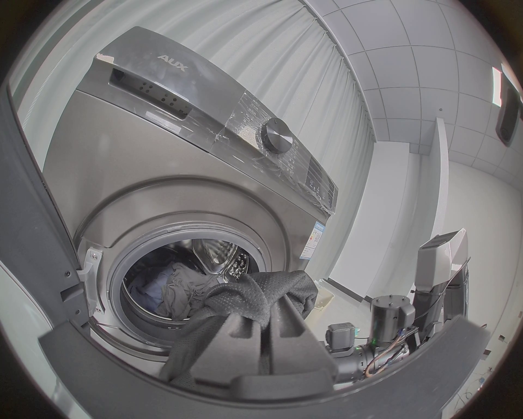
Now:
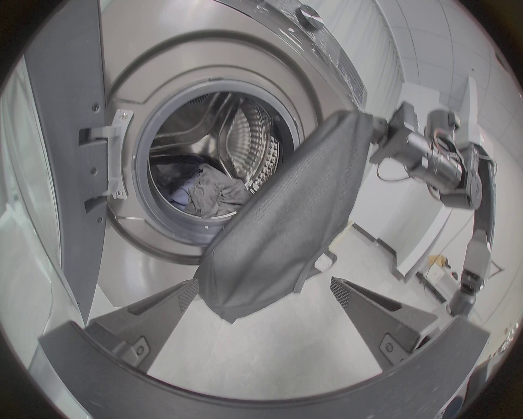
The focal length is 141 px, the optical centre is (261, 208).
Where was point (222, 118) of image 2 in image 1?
hidden
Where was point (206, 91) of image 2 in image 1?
[167, 242]
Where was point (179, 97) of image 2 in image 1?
[142, 248]
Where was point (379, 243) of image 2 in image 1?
[367, 301]
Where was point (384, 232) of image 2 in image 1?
[371, 291]
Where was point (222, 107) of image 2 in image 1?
hidden
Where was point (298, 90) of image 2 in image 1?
[263, 220]
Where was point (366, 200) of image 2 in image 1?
[349, 262]
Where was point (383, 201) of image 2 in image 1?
[366, 261]
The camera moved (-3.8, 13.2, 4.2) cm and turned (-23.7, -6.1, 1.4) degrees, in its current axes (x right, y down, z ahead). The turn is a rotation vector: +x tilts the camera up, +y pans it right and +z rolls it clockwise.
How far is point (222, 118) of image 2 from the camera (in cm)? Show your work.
Match in image 1: hidden, so can't triangulate
Estimated depth ≈ 41.5 cm
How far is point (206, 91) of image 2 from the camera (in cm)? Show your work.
Match in image 1: (167, 242)
Lens distortion: too large to triangulate
Estimated depth ≈ 14.8 cm
